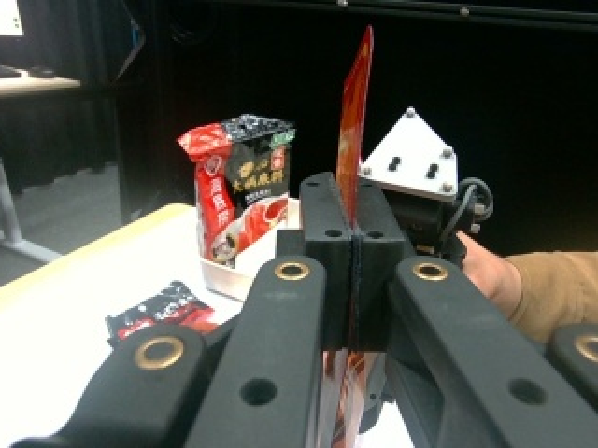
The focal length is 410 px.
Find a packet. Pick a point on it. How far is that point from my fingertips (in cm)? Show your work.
Where the fingertips would meet: pixel (328, 206), depth: about 10.8 cm
Packet: pixel (236, 148), depth: about 46.0 cm
Forward = object depth - fingertip depth = 46.0 - 10.8 = 35.2 cm
Right of the fingertips: about -8.8 cm
Down from the fingertips: about -8.2 cm
Total distance = sqrt(forward^2 + right^2 + down^2) = sqrt(35.2^2 + (-8.8)^2 + (-8.2)^2) = 37.2 cm
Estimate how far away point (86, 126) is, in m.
2.448
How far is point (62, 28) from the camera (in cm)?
197.2
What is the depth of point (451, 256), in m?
0.244
